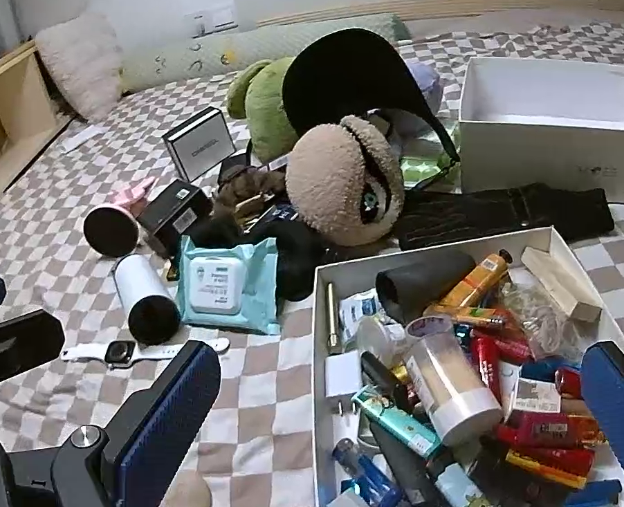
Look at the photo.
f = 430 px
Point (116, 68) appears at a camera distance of 47 inches.
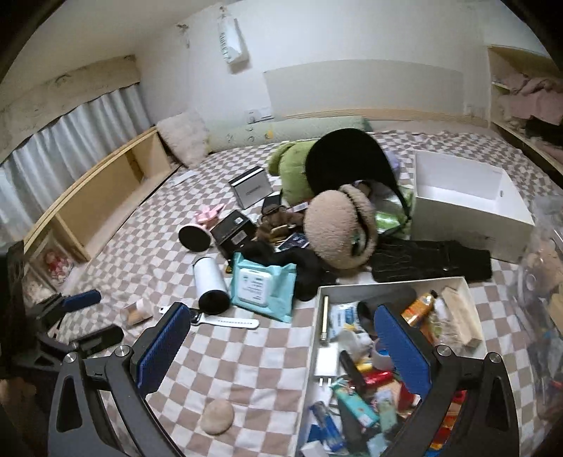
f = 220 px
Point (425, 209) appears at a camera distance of 14 inches.
